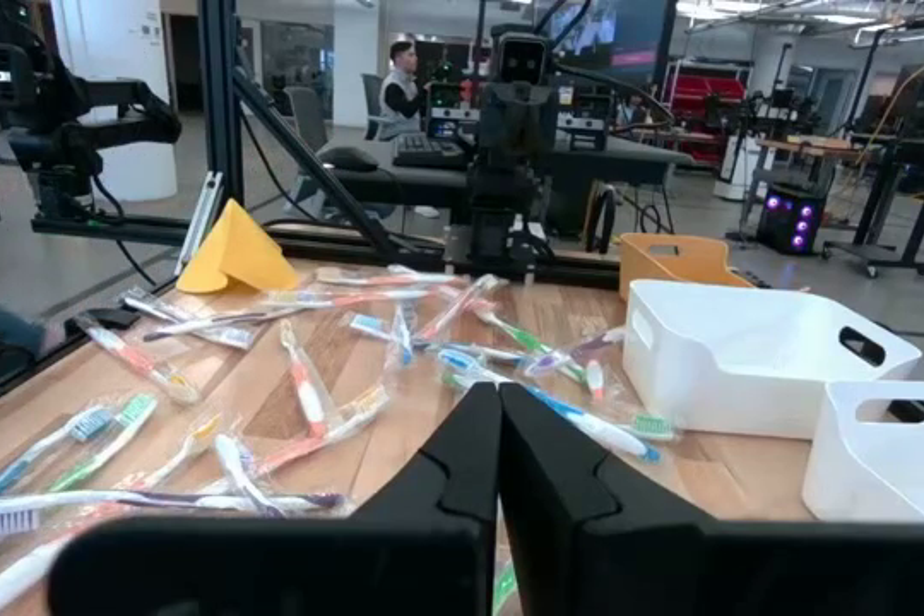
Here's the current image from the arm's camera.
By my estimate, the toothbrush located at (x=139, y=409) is 385 mm from the camera.
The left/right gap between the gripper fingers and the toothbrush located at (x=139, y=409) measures 225 mm to the left.
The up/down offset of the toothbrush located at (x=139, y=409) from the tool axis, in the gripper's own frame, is 144 mm down.
